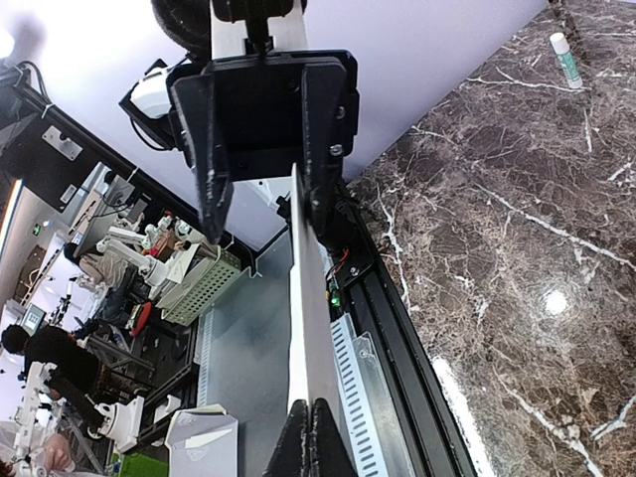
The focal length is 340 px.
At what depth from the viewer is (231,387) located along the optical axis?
23.58 inches

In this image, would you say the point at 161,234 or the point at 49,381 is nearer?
the point at 49,381

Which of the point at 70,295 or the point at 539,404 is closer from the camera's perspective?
the point at 539,404

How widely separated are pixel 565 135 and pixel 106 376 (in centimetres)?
283.7

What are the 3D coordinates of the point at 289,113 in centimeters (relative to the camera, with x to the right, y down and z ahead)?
(-1.0, -6.6, 17.1)

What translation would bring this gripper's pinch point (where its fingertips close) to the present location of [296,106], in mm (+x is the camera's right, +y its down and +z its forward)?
(-7, -121, 75)

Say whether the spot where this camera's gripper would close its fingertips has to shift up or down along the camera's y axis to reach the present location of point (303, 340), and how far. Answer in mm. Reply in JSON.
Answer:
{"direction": "up", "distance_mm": 19}

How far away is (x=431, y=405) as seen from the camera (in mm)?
316

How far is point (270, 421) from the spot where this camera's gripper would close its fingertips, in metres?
0.445

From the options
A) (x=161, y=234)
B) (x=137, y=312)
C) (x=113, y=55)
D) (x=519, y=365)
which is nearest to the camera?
(x=519, y=365)

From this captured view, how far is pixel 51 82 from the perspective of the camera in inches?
20.79

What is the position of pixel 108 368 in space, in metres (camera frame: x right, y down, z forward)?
(-1.545, 0.996, 2.194)

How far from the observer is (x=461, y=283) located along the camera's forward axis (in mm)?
378

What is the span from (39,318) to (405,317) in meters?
3.497

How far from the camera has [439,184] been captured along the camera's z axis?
0.504 m

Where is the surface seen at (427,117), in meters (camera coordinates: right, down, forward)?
(0.240, -0.245, 0.631)

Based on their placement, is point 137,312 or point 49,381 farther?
point 137,312

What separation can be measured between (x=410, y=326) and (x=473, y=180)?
0.754 feet

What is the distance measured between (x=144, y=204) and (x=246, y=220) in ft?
1.044

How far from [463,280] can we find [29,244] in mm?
5590

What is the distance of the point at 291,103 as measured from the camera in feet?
0.546

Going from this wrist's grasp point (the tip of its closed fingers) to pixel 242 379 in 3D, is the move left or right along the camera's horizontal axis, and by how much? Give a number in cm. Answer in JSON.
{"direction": "left", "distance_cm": 12.2}

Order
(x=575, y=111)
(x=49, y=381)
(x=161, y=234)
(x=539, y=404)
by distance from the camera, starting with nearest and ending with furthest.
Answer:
(x=539, y=404) → (x=575, y=111) → (x=49, y=381) → (x=161, y=234)

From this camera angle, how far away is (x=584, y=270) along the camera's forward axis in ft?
0.866

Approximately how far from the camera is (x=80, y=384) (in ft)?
6.064

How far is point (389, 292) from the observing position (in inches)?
18.28

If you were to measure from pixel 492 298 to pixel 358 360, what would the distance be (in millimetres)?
189
